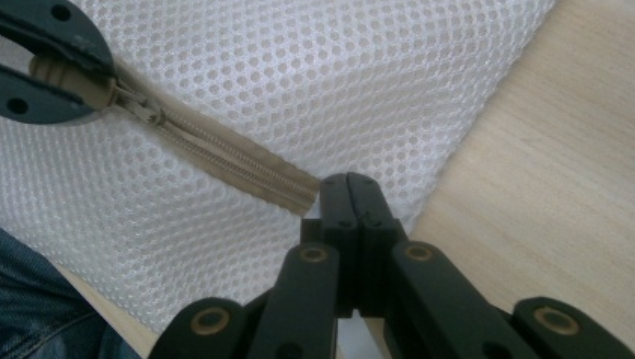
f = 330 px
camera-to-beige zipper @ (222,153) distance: 4.6 inches
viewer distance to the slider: 4.6 inches
